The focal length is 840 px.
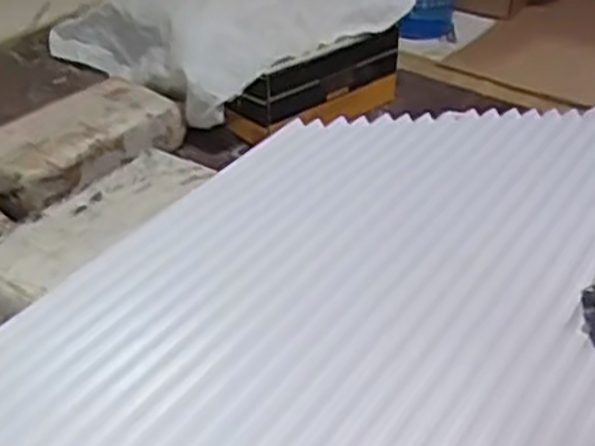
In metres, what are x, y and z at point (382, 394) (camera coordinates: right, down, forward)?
(0.055, 0.111, 0.544)

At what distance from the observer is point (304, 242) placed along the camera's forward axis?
0.663 metres

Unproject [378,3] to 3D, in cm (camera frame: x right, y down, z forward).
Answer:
(9.7, -26.3, 100.3)

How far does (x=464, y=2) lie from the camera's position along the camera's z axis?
4.287 feet

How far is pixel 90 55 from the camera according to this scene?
3.574 ft

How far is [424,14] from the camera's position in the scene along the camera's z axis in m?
1.250

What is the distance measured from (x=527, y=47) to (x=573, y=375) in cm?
92.0

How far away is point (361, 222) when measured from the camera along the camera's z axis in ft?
2.316

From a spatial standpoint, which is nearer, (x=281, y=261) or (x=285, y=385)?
(x=285, y=385)

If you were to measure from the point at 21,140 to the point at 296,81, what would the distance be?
304 mm

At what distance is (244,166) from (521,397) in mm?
323

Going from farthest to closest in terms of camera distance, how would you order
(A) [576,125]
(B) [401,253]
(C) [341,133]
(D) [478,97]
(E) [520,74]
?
(E) [520,74], (D) [478,97], (A) [576,125], (C) [341,133], (B) [401,253]

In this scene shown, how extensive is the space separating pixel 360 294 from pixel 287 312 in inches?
2.39

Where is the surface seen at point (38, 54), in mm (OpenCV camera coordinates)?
(-343, -224, 1128)

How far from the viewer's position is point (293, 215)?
2.280ft

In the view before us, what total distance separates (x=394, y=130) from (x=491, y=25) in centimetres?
62.0

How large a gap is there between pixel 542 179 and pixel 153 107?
1.361 ft

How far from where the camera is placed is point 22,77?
3.518 feet

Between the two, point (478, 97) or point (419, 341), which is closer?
point (419, 341)

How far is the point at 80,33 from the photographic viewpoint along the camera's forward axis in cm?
110.7

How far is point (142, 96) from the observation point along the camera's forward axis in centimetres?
92.6

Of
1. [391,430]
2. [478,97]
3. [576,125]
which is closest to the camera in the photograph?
[391,430]

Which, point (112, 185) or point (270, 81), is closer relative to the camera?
point (112, 185)
